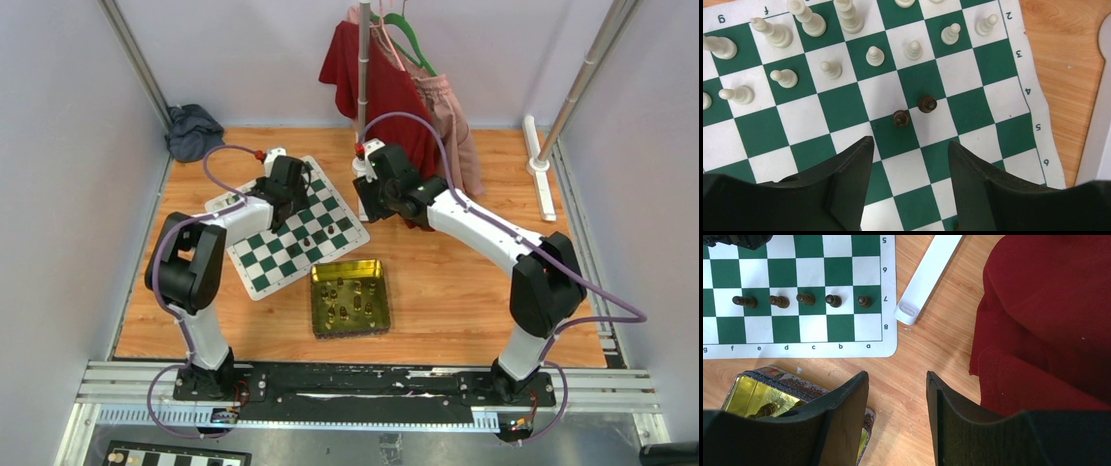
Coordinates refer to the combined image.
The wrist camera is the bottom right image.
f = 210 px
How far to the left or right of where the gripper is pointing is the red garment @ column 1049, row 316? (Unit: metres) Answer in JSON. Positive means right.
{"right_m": 0.107}
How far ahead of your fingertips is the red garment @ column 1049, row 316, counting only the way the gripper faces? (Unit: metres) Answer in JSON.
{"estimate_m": 0.029}
